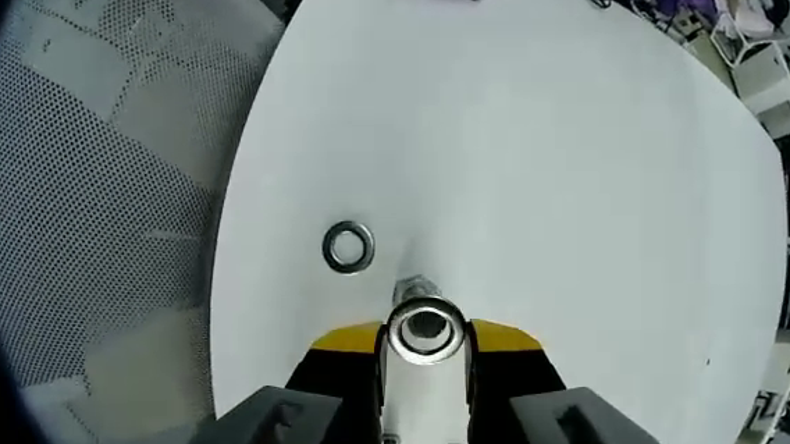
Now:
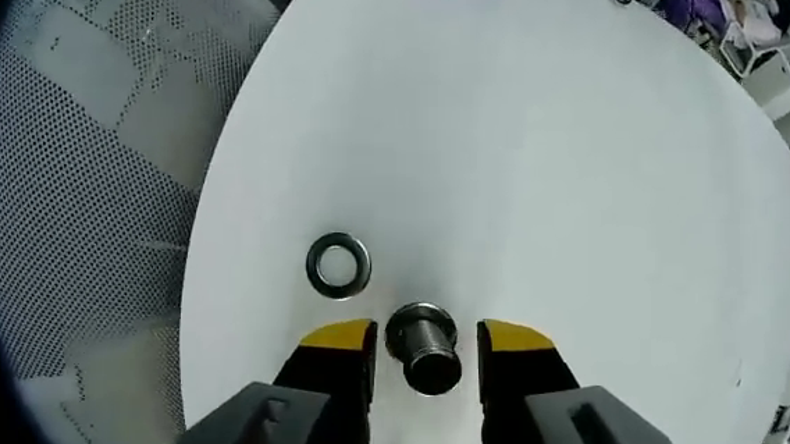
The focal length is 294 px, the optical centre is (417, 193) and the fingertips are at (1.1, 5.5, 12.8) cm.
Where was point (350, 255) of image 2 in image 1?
[357, 239]
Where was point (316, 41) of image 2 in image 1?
[320, 54]
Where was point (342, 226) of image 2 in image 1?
[350, 214]
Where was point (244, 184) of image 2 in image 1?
[265, 181]
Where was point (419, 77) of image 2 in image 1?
[410, 88]
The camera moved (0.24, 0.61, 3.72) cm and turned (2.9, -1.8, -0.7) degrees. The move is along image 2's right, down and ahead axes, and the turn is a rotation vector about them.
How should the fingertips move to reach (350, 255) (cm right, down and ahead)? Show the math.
Match in image 1: (357, 239)
Lens distortion: too large to triangulate
Depth ≈ 15.6 cm
Right of the camera ≈ -3.7 cm
Down from the camera ≈ 3.4 cm
Offset = (right, down, depth) - fingertips = (-3.7, 3.4, 15.6) - (1.1, 5.5, 12.8) = (-4.8, -2.1, 2.8) cm
If I closed now, would that point be between the fingertips? no
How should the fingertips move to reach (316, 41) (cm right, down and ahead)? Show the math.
Match in image 1: (320, 54)
Lens distortion: too large to triangulate
Depth ≈ 19.1 cm
Right of the camera ≈ -7.6 cm
Down from the camera ≈ -11.5 cm
Offset = (right, down, depth) - fingertips = (-7.6, -11.5, 19.1) - (1.1, 5.5, 12.8) = (-8.7, -17.0, 6.3) cm
If I closed now, would that point be between the fingertips? no
